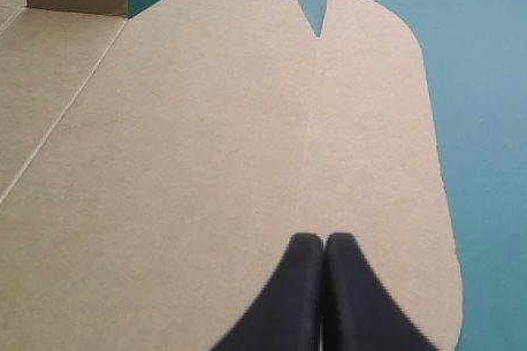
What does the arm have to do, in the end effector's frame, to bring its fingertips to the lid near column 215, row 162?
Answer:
left 7.1 cm, then down 8.8 cm, then forward 24.9 cm
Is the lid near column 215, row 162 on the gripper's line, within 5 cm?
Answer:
no
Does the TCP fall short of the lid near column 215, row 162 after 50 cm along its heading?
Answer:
no
